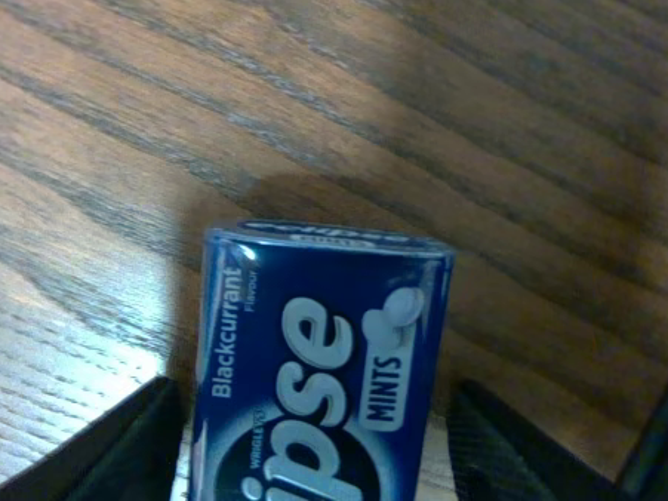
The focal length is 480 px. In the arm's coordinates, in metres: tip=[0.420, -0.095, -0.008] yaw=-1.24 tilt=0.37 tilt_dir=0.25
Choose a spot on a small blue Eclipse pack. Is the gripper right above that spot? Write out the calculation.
Small blue Eclipse pack: pixel (326, 294)
Spot straight below the gripper: (306, 404)
Error right in the image ≈ 0.002 m
Error up in the image ≈ 0.028 m
Image right, in the arm's axes = (cos(yaw), sin(yaw)) = (cos(-1.24), sin(-1.24)) = (0.325, -0.946)
Image up, in the arm's axes = (-sin(yaw), cos(yaw)) = (0.946, 0.325)
Move = error right · image right + error up · image up = 0.002 · (0.325, -0.946) + 0.028 · (0.946, 0.325) = (0.027, 0.007) m
Goal = tip + move = (0.420, -0.095) + (0.027, 0.007) = (0.447, -0.088) m
Distance to move = √(0.027² + 0.007²) = 0.028 m
Lined up (within 0.02 m)? 0.028 ≥ 0.02, so no
